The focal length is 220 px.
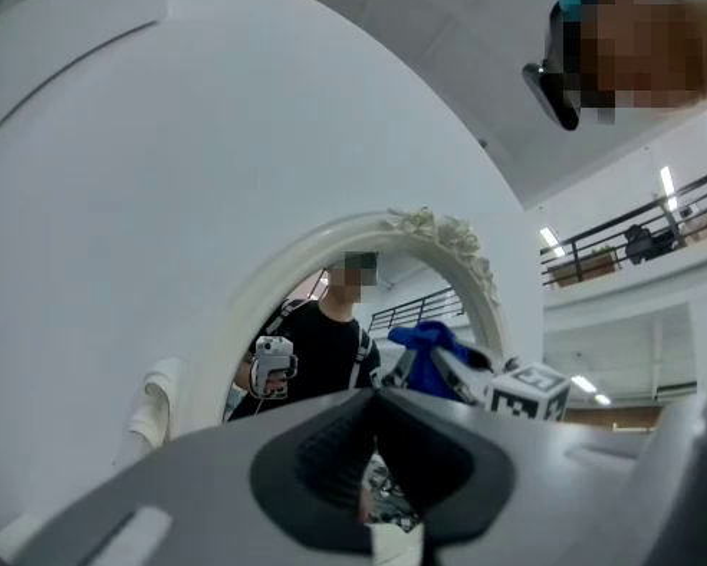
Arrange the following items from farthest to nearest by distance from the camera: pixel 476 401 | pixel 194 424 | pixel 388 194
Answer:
pixel 388 194, pixel 476 401, pixel 194 424

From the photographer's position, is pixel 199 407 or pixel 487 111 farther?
pixel 487 111

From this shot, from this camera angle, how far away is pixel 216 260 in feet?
0.807

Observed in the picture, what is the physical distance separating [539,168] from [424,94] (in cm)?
407.0

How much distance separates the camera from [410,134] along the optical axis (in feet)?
1.642

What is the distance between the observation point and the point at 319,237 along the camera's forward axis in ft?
0.939

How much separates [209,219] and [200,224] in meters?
0.014

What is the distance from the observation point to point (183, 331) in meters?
0.214

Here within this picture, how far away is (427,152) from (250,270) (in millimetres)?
527

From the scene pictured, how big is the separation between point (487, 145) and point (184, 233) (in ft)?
16.057

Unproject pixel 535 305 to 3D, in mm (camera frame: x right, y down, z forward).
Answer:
(596, 75, 577)

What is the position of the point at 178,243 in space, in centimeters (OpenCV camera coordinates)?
(-22.0, -4.9, 23.2)

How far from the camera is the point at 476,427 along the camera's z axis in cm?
6.3

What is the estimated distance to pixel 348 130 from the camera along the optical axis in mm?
400

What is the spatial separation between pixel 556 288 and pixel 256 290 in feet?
11.578

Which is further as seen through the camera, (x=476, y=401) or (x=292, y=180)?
(x=292, y=180)

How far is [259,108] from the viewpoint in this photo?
32.9cm

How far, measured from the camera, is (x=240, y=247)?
25.9 cm

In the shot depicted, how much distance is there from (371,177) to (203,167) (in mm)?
283

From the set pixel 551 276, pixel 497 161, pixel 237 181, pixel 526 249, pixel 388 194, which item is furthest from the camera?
pixel 497 161

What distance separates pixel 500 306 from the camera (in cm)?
39.3

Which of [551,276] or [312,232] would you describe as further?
[551,276]

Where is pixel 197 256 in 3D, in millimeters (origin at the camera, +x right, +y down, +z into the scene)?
(-194, -33, 239)
